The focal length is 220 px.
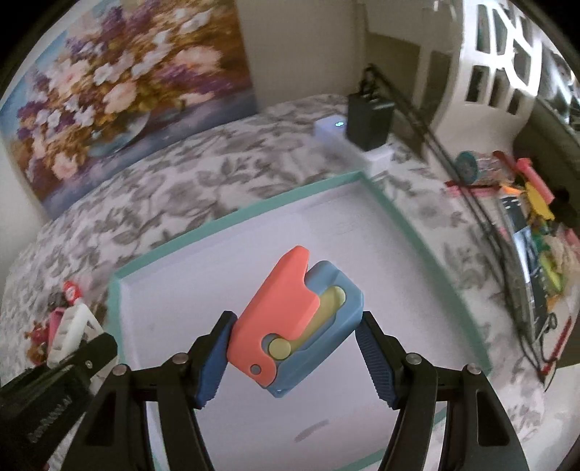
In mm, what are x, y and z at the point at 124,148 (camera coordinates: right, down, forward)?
(-330, -208, 303)

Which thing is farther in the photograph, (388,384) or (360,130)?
(360,130)

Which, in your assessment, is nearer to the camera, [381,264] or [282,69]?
[381,264]

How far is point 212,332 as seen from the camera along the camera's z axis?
93mm

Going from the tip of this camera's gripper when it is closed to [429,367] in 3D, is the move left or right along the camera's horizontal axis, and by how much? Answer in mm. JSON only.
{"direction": "right", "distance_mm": 50}

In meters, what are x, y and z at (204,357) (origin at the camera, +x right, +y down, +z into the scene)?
(-0.035, 0.040, 0.076)

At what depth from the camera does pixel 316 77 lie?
38.0 centimetres

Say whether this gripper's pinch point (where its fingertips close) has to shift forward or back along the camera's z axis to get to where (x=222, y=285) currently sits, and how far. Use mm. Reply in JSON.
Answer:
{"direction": "forward", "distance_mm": 62}

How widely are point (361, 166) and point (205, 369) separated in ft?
0.848

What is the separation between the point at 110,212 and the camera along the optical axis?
0.269m

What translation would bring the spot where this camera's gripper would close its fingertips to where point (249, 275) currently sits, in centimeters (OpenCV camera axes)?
(-4.0, -1.8, 6.4)

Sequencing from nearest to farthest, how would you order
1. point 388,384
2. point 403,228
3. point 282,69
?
point 388,384 < point 403,228 < point 282,69

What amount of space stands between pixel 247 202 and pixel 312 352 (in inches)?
7.44

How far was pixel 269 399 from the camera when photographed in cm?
14.3

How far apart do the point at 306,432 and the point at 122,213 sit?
1.182 ft

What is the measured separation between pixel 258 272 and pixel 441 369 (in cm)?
16.0

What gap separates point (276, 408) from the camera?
5.48 inches

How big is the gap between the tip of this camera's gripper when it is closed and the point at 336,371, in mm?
64

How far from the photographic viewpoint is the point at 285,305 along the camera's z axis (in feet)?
0.332

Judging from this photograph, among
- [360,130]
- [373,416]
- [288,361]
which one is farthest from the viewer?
[360,130]

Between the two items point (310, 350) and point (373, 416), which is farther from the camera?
point (373, 416)

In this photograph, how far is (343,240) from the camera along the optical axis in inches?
8.03

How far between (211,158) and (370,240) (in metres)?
0.253

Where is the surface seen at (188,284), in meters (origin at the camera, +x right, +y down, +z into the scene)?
(-0.100, 0.028, 0.194)

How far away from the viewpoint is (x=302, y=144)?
0.951 ft

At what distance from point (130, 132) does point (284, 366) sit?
457 millimetres

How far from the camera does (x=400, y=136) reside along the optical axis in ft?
1.089
